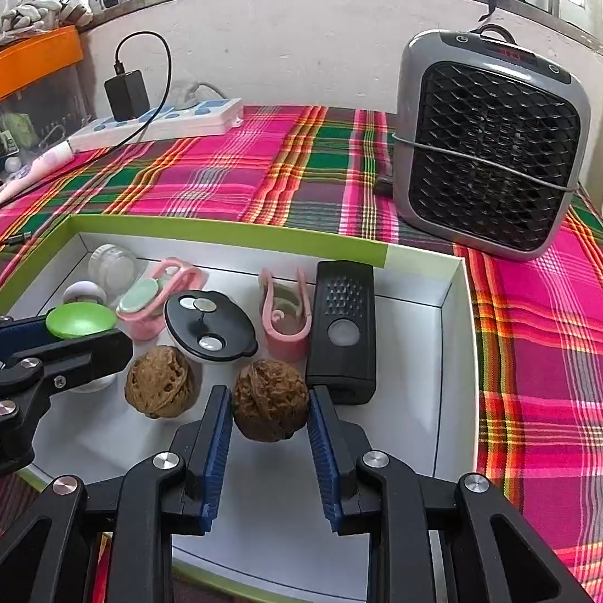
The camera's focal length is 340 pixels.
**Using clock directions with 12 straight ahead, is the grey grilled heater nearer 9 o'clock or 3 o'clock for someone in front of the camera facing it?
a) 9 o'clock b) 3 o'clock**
a

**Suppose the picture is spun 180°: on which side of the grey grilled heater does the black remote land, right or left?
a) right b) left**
a

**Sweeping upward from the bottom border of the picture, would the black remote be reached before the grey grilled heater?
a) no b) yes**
b

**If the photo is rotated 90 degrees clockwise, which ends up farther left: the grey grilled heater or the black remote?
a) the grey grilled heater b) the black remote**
b

